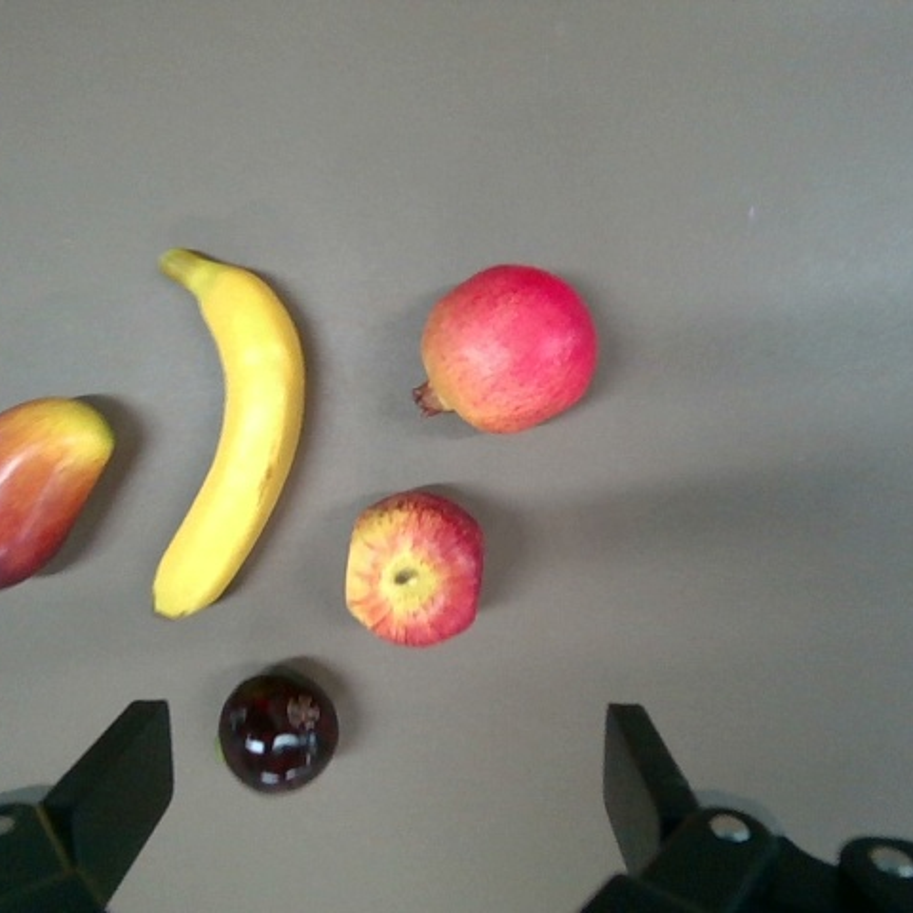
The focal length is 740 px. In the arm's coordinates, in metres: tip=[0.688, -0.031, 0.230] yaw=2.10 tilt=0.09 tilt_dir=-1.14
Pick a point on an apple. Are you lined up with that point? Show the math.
Apple: at (413, 567)
Where the gripper would land: (446, 575)
Gap right in the picture ≈ -0.015 m
Gap up in the picture ≈ 0.003 m
Picture right, in the arm's axes = (cos(yaw), sin(yaw)) = (cos(2.10), sin(2.10)) = (-0.505, 0.863)
Picture up, in the arm's axes = (-sin(yaw), cos(yaw)) = (-0.863, -0.505)
Move = gap right × picture right + gap up × picture up = -0.015 × (-0.505, 0.863) + 0.003 × (-0.863, -0.505) = (0.005, -0.014) m
Target = tip + move = (0.688, -0.031) + (0.005, -0.014) = (0.693, -0.045) m
Length of the move = √(0.005² + (-0.014)²) = 0.015 m
Lined up (within 0.02 m)? 0.015 < 0.02, so yes
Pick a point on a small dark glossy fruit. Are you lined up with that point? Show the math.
Small dark glossy fruit: at (280, 729)
Where the gripper would land: (446, 575)
Gap right in the picture ≈ -0.085 m
Gap up in the picture ≈ -0.081 m
Picture right, in the arm's axes = (cos(yaw), sin(yaw)) = (cos(2.10), sin(2.10)) = (-0.505, 0.863)
Picture up, in the arm's axes = (-sin(yaw), cos(yaw)) = (-0.863, -0.505)
Move = gap right × picture right + gap up × picture up = -0.085 × (-0.505, 0.863) + (-0.081) × (-0.863, -0.505) = (0.113, -0.032) m
Target = tip + move = (0.688, -0.031) + (0.113, -0.032) = (0.801, -0.063) m
Length of the move = √(0.113² + (-0.032)²) = 0.117 m
Lined up (within 0.02 m)? 0.117 ≥ 0.02, so no
